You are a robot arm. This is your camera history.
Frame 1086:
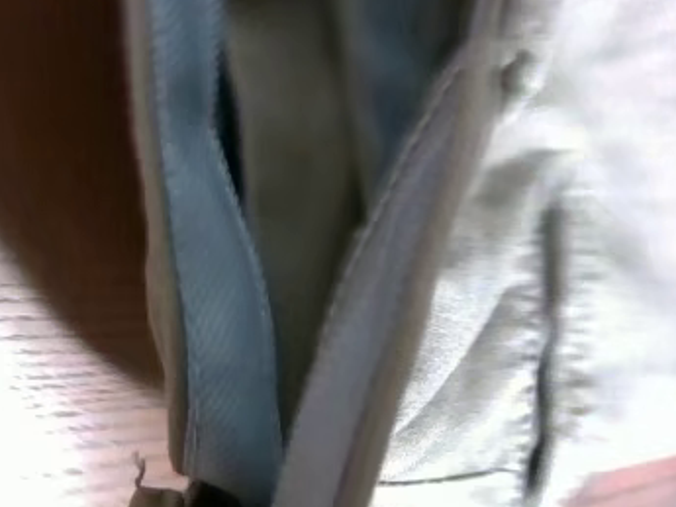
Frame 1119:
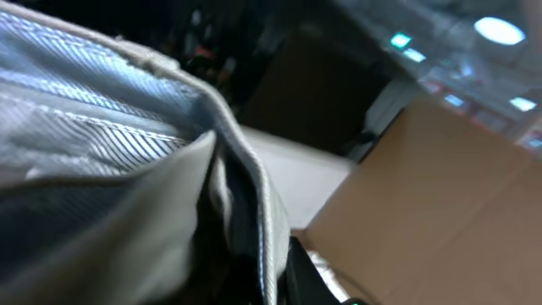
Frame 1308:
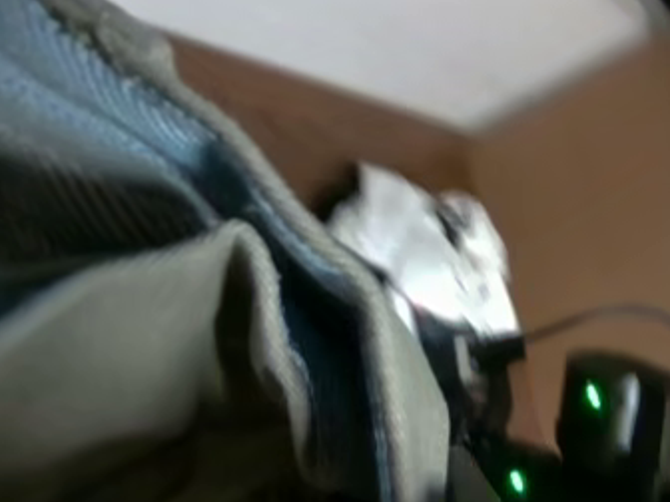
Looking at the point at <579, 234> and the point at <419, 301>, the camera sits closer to the point at <419, 301>.
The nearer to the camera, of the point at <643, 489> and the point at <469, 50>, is the point at <643, 489>.
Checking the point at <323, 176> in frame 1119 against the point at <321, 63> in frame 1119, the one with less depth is the point at <321, 63> in frame 1119.
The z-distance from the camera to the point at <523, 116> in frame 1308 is 109.4 centimetres.
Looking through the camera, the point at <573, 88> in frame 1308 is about 103.1 centimetres away.
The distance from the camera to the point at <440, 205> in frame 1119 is 88.5 centimetres.
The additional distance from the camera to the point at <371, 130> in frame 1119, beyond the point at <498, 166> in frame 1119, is 37.8 centimetres.
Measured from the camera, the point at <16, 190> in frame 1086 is 12.8 centimetres away.
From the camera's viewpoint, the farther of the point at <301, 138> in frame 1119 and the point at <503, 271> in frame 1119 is the point at <301, 138> in frame 1119.
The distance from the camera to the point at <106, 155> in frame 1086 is 13.7 centimetres.
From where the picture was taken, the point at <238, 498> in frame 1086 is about 7.6 centimetres away.
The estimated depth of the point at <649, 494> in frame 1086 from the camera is 44.3 centimetres.
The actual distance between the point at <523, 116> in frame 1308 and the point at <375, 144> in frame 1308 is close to 29.6 centimetres.
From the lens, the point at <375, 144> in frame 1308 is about 98.1 centimetres away.
